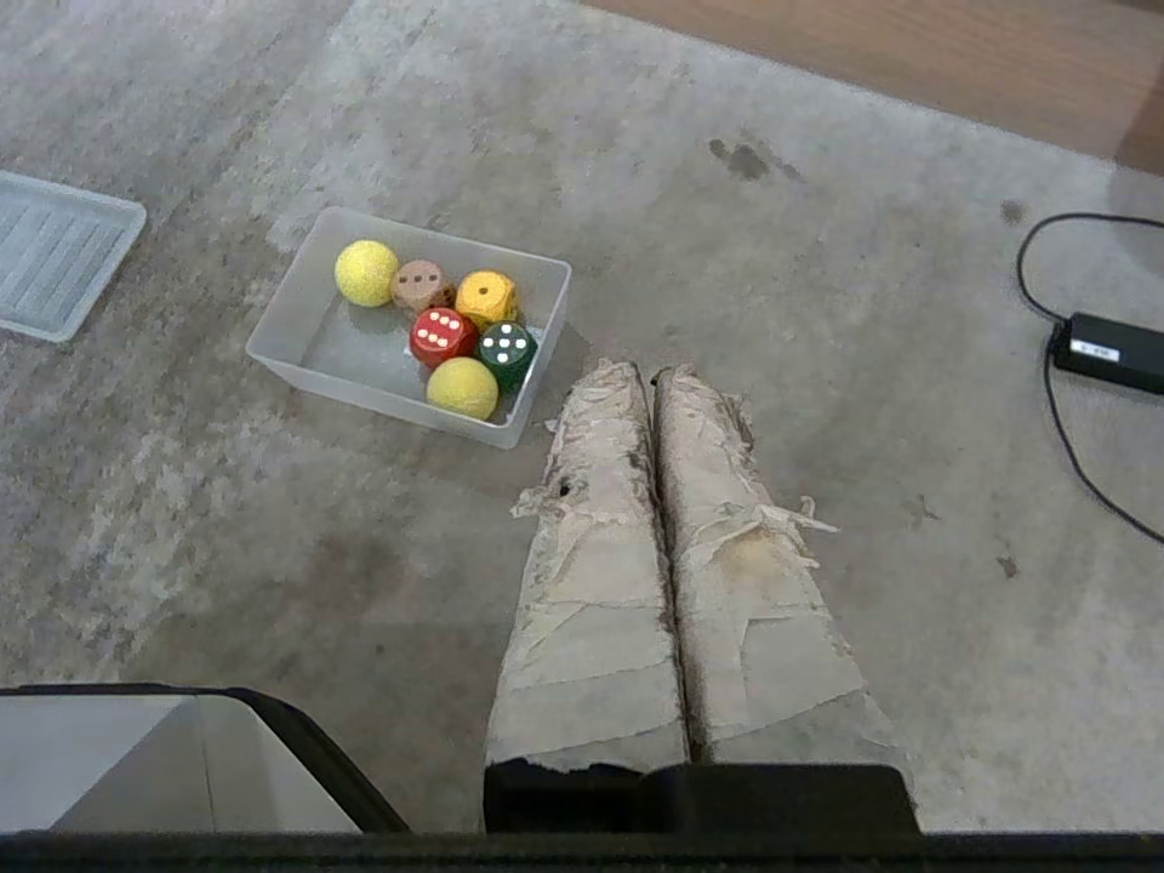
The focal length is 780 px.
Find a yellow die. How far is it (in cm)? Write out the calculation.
Position in the image: (488, 292)
Opposite edges: (454, 304), (516, 295)
Size in pixels = √((516 − 454)² + (304 − 295)²) = 63 px
Real size ≈ 5.9 cm
Distance from the camera = focal length × real size / size in pixels = 780 × 5.9 / 63 = 73.0 cm
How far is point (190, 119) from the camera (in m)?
0.939
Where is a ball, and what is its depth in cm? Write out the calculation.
Position in the image: (364, 264)
Opposite edges: (357, 303), (373, 240)
Size in pixels = √((373 − 357)² + (303 − 240)²) = 65 px
Real size ≈ 6.5 cm
Distance from the camera = focal length × real size / size in pixels = 780 × 6.5 / 65 = 78.0 cm
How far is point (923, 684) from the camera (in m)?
0.640
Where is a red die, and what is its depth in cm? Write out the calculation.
Position in the image: (445, 335)
Opposite edges: (408, 347), (472, 322)
Size in pixels = √((472 − 408)² + (347 − 322)²) = 69 px
Real size ≈ 6.4 cm
Distance from the camera = focal length × real size / size in pixels = 780 × 6.4 / 69 = 72.3 cm
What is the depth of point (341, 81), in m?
0.947
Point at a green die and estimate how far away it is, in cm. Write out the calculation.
Position in the image: (505, 349)
Opposite edges: (491, 325), (524, 374)
Size in pixels = √((524 − 491)² + (374 − 325)²) = 59 px
Real size ≈ 5.6 cm
Distance from the camera = focal length × real size / size in pixels = 780 × 5.6 / 59 = 74.0 cm
